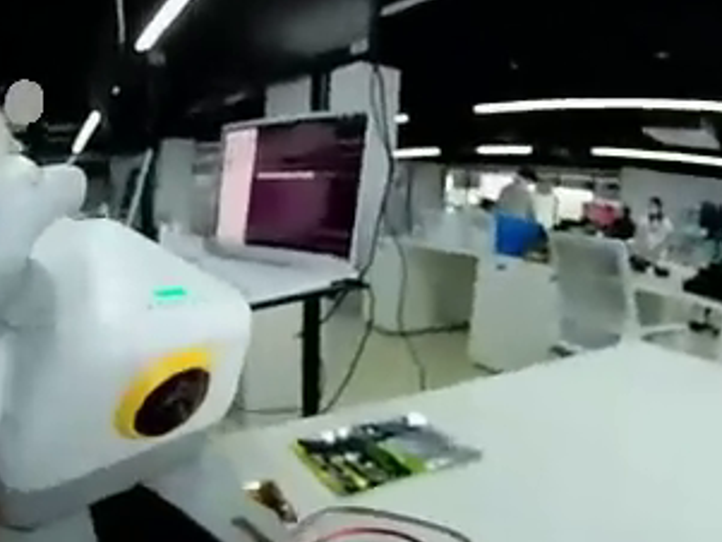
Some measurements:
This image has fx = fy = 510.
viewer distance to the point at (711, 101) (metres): 3.91
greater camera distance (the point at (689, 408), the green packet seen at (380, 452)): point at (689, 408)
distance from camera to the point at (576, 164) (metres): 5.33
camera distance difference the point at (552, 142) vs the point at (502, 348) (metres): 2.44
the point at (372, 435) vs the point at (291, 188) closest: point at (372, 435)
